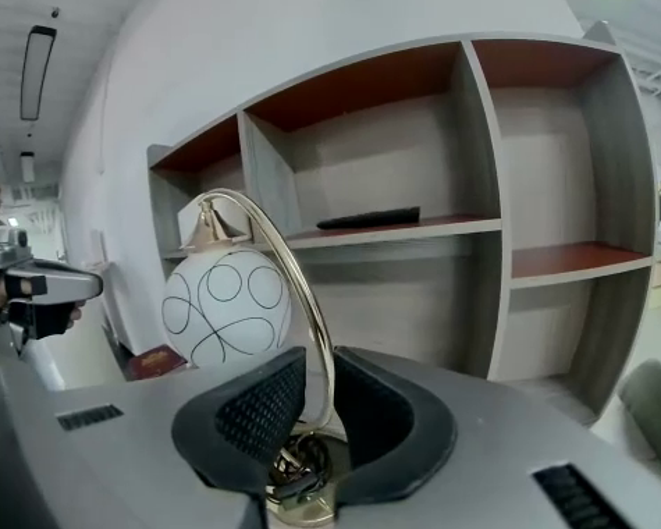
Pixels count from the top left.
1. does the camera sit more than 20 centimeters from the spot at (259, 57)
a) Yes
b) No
a) Yes
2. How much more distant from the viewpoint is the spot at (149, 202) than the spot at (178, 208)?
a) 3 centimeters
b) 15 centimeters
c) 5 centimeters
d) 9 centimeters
b) 15 centimeters
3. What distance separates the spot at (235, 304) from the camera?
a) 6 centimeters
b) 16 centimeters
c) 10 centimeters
b) 16 centimeters
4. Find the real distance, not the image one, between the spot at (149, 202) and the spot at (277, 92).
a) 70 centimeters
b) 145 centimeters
a) 70 centimeters
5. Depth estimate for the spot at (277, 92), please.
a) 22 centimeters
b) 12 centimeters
a) 22 centimeters
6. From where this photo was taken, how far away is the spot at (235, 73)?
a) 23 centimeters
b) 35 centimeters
b) 35 centimeters
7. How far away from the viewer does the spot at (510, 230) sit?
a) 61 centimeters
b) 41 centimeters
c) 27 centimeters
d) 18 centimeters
d) 18 centimeters
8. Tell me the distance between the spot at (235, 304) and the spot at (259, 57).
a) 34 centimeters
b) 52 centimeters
b) 52 centimeters
